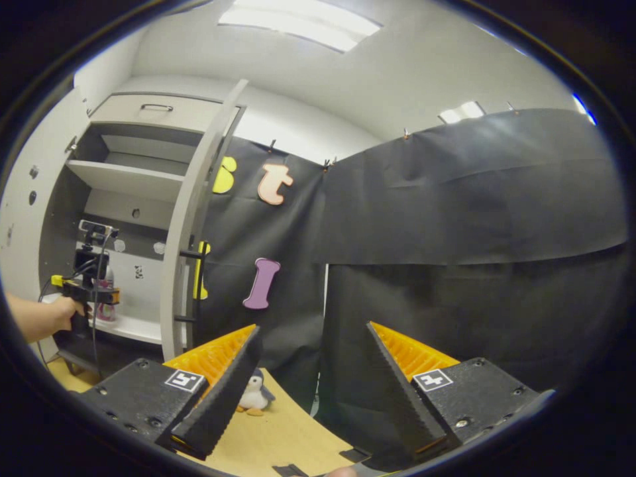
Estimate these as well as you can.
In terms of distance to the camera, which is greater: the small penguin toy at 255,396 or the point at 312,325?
The point at 312,325

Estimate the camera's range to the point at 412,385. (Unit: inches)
Approx. 2.5 in

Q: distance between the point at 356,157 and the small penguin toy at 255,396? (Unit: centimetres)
Approx. 132.8 cm

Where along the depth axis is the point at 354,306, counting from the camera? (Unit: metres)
Approx. 0.885 m

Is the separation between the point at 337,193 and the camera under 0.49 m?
No

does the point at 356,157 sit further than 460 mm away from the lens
Yes

